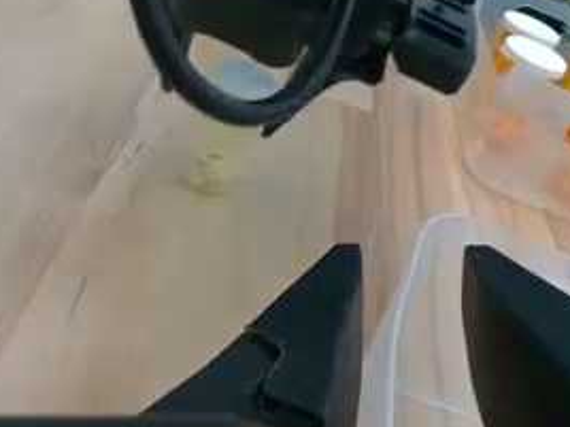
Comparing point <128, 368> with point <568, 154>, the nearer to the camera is point <128, 368>.
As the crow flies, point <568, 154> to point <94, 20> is 301 millimetres.
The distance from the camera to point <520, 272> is 91 millimetres.
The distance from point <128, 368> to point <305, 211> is 131 millimetres.
